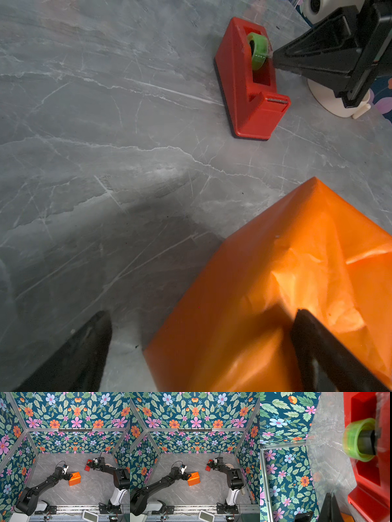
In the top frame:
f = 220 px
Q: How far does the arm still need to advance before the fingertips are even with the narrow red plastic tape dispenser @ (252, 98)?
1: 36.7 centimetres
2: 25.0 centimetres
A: 2
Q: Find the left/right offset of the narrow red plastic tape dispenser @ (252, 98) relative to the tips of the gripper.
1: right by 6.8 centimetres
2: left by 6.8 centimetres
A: 1
